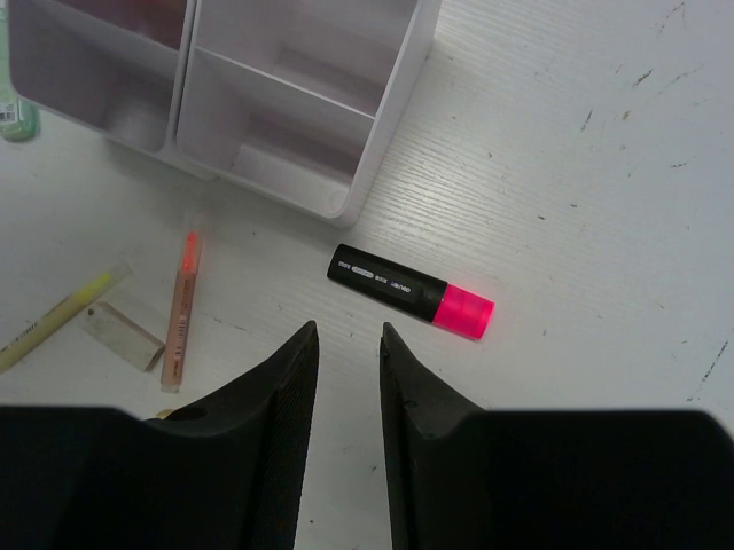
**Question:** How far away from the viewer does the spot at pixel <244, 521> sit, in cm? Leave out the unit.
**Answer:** 6.8

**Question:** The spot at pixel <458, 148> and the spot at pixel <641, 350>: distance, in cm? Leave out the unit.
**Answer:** 17.5

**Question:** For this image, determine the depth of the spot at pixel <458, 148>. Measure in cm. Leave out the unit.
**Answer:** 29.1

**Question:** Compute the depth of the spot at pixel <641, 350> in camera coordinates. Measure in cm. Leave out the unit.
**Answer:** 28.5

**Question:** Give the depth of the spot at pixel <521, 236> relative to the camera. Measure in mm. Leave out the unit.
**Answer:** 289

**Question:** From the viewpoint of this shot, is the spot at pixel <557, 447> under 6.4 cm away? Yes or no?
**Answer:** Yes.

